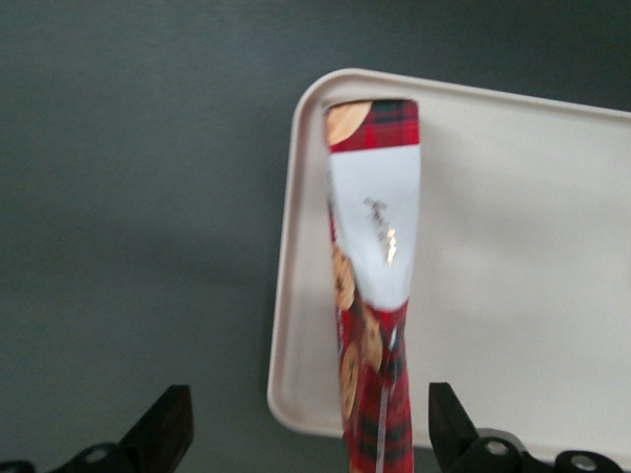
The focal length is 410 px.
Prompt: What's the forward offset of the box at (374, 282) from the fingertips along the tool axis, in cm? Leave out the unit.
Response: 4.0

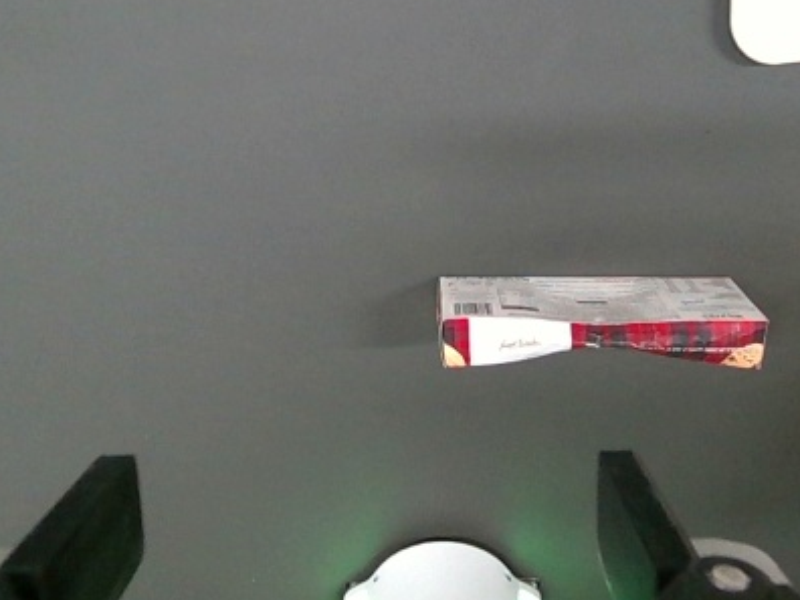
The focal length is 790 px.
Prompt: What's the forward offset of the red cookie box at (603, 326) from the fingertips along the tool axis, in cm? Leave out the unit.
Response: 39.0

